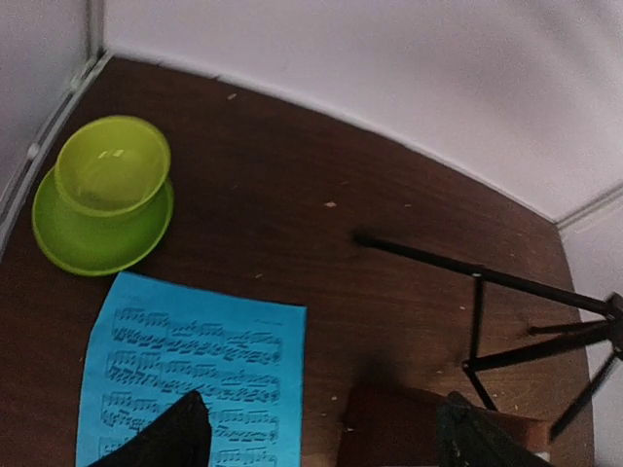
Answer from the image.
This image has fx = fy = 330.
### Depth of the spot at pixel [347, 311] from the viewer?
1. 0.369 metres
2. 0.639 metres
1

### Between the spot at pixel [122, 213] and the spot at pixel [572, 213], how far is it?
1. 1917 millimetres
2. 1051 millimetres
2

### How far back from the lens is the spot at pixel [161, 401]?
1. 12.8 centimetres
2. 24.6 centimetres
2

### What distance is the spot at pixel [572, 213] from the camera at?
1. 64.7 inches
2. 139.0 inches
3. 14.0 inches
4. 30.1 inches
4

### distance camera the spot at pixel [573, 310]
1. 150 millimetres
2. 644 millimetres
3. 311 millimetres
2

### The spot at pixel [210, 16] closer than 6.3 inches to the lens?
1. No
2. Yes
1

